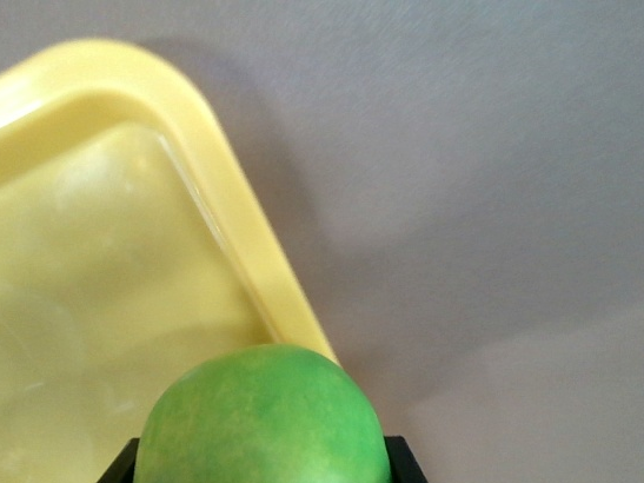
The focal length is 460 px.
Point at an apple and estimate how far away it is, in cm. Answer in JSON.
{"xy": [263, 465], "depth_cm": 11.0}
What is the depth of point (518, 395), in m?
0.22
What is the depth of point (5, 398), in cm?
21.0
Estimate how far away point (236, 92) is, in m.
0.16
